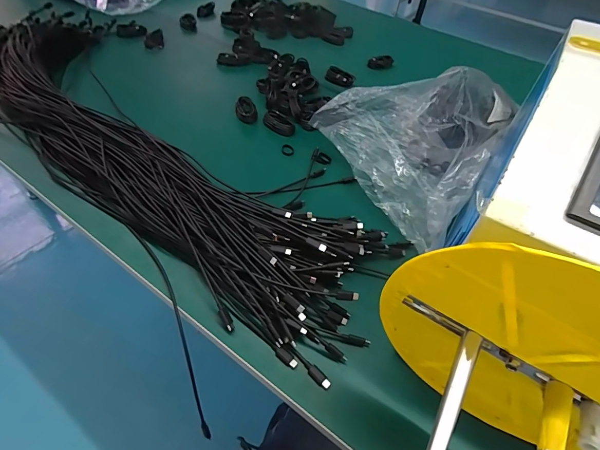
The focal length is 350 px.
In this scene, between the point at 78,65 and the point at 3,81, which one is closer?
the point at 3,81

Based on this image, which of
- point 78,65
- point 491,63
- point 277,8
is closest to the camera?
point 78,65

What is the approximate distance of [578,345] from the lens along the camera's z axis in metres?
0.209

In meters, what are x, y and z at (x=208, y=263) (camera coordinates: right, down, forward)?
(-0.112, 0.047, 0.422)

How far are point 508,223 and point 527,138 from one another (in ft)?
0.238

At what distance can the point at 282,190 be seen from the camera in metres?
0.580

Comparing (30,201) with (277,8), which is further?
(30,201)

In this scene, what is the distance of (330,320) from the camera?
0.424m

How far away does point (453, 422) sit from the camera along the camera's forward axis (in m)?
0.213

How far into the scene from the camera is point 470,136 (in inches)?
19.73

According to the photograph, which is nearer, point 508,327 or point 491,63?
point 508,327

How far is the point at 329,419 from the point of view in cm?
36.3

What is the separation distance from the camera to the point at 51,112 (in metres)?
0.566

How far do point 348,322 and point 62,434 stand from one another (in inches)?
54.51

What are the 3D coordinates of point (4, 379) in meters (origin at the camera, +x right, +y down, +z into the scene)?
(-1.098, 0.575, 1.283)

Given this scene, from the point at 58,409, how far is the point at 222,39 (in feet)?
4.711

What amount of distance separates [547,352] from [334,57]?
2.954ft

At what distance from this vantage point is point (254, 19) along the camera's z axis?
99.7cm

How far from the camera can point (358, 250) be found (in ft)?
1.506

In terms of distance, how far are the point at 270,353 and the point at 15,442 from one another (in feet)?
4.420

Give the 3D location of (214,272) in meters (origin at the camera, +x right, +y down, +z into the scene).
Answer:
(-0.104, 0.058, 0.421)

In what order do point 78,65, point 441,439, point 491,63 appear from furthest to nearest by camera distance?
1. point 491,63
2. point 78,65
3. point 441,439

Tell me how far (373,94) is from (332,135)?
0.100m
